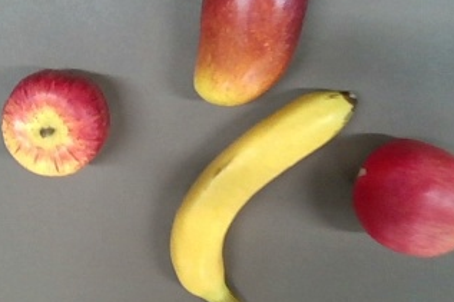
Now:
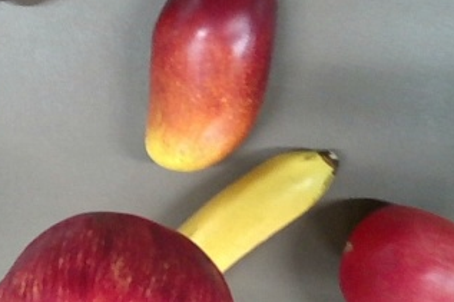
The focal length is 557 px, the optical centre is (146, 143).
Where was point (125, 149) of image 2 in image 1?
[172, 88]
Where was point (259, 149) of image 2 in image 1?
[291, 89]
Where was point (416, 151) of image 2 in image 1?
[421, 93]
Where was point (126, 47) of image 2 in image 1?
out of view
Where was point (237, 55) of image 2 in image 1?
[279, 6]
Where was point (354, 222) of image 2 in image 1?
[367, 153]
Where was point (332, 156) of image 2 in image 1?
[352, 96]
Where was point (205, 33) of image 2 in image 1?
out of view
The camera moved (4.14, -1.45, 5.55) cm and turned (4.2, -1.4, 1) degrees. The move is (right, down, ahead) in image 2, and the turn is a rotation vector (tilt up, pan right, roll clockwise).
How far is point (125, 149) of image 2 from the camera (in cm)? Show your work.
Same point in image 1: (172, 88)
Lens distortion: small
Corrected for the turn = (172, 88) rotated by (-4.2, 1.4, -1) degrees = (185, 128)
Shift in x = 185 - 125 = 60 px
Pixels from centre = 185 - 146 = 39 px
Depth = (focal length · move right - pixels from centre · move ahead) / shift = (557 · 4.14 - 39 · 5.55) / 60 = (2305.98 - 216.45) / 60 = 2089.53 / 60 = 34.8 cm
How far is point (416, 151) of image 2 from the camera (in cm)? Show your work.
Same point in image 1: (421, 93)
Lens distortion: small
Corrected for the turn = (421, 93) rotated by (-4.2, 1.4, -1) degrees = (436, 129)
Shift in y = 129 - 151 = -22 px
Pixels from centre = 129 - 143 = -14 px
Depth = (focal length · move down - pixels from centre · move ahead) / shift = (557 · (-1.45) - (-14) · 5.55) / (-22) = (-807.65 - (-77.7)) / (-22) = -729.95 / (-22) = 33.2 cm
